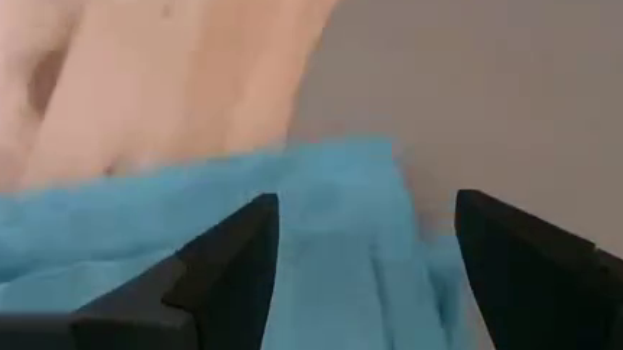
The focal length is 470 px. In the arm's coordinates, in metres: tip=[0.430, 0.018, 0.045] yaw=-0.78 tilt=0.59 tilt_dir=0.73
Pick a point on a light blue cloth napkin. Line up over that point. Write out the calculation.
Light blue cloth napkin: at (28, 250)
Going straight down, the gripper lands at: (353, 221)
Offset right in the picture ≈ -0.100 m
Offset up in the picture ≈ -0.009 m
Picture right, in the arm's axes = (cos(yaw), sin(yaw)) = (cos(-0.78), sin(-0.78)) = (0.711, -0.703)
Picture up, in the arm's axes = (-sin(yaw), cos(yaw)) = (0.703, 0.711)
Move = offset right × picture right + offset up × picture up = -0.100 × (0.711, -0.703) + (-0.009) × (0.703, 0.711) = (-0.077, 0.064) m
New position = tip + move = (0.430, 0.018) + (-0.077, 0.064) = (0.353, 0.082) m
Length of the move = √((-0.077)² + 0.064²) = 0.100 m
Lined up already (within 0.02 m)? 0.100 ≥ 0.02, so no
